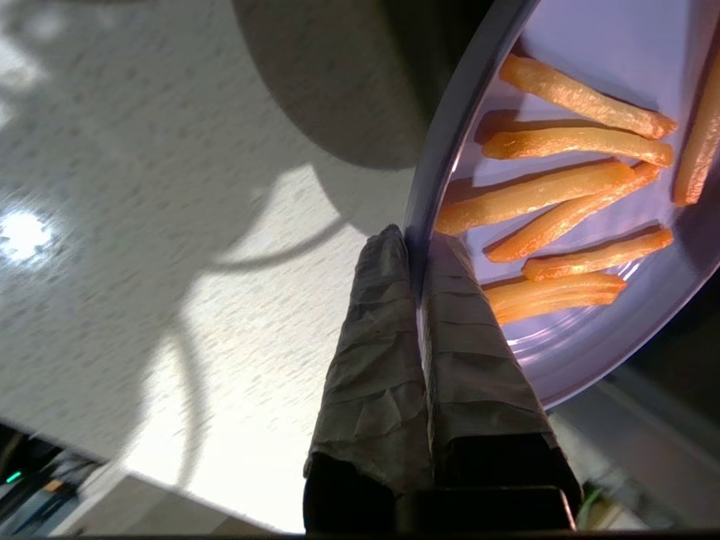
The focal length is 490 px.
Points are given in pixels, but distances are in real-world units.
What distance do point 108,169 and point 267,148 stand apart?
0.063 m

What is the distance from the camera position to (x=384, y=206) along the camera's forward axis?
265 mm

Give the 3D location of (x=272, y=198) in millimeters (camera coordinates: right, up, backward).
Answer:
(-40, 33, -221)

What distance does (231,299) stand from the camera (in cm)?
23.6

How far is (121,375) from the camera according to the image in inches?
8.51

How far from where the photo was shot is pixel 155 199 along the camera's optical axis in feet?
0.620

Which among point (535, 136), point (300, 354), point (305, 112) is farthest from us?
point (300, 354)

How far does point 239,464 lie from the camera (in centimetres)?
30.4

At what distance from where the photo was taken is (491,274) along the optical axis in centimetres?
17.6

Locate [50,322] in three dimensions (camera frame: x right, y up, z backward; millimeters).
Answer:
(-117, -20, -184)

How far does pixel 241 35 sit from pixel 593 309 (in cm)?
18.6

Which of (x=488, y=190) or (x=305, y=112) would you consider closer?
(x=488, y=190)

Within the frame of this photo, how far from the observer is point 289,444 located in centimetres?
32.6

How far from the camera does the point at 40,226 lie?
16.7cm

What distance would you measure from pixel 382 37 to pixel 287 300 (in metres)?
0.135

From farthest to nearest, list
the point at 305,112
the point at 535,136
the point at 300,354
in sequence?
1. the point at 300,354
2. the point at 305,112
3. the point at 535,136

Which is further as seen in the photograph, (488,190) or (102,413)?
(102,413)

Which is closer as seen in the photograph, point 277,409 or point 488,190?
point 488,190

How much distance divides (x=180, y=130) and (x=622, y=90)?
0.507 feet

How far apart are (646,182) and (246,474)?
0.279 meters

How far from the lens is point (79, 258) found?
181 millimetres

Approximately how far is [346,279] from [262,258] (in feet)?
0.200

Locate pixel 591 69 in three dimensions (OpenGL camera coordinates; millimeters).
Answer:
(70, 60, -145)
